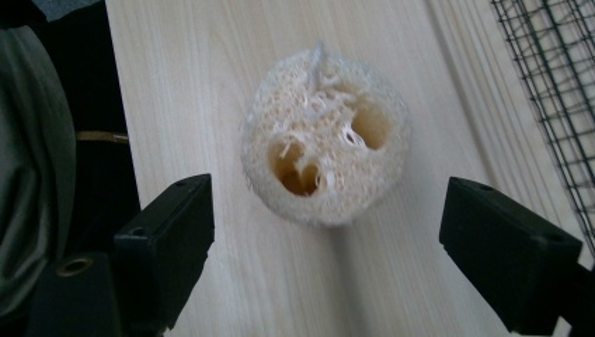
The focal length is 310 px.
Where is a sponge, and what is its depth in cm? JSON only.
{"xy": [326, 159], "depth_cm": 10.6}
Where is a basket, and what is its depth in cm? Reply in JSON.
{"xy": [555, 84], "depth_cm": 17.8}
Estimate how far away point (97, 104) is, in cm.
31.7
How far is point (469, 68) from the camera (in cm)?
18.6
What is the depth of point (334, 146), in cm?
10.6
